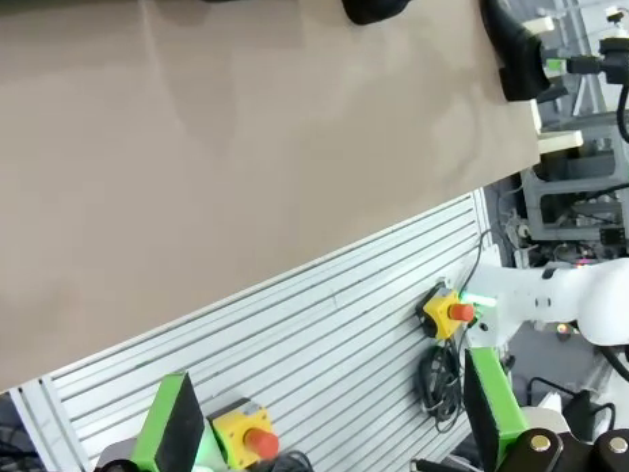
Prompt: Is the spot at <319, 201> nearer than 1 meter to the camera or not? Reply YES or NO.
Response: YES

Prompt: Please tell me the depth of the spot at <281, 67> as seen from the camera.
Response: About 0.602 meters

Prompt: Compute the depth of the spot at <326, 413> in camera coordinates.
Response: About 0.829 meters

